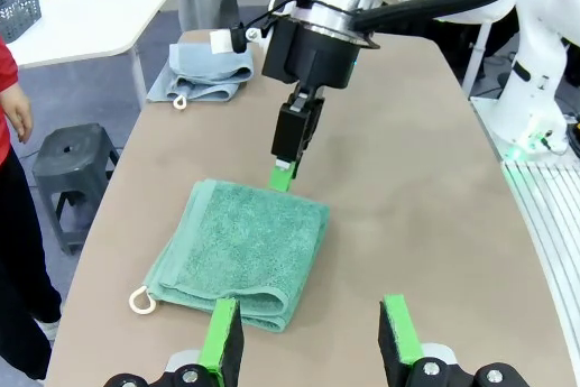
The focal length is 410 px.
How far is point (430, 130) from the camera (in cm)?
65.7
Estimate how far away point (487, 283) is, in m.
0.46
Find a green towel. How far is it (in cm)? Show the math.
Position in the image: (242, 243)
Edge pixels: (174, 234), (309, 270)
Size in pixels = sqrt((309 - 174)^2 + (270 - 234)^2) = 140 px
Real size ≈ 17.3 cm
Distance = focal length * real size / size in pixels = 410 * 17.3 / 140 = 50.7 cm
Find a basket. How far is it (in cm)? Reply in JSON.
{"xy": [14, 8], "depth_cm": 88.9}
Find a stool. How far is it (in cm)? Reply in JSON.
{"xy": [71, 163], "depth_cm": 123.6}
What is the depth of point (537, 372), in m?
0.39
